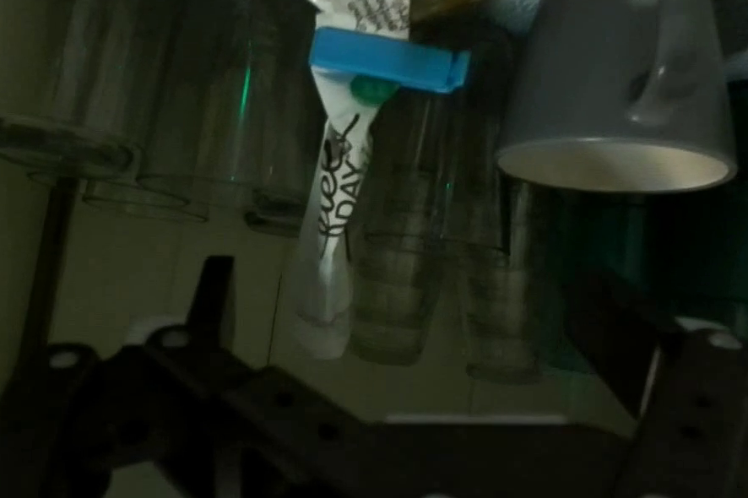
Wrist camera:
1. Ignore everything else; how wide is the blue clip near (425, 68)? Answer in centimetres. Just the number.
1.6
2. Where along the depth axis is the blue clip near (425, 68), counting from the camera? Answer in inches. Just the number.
8.7
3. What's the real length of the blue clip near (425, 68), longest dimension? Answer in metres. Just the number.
0.055
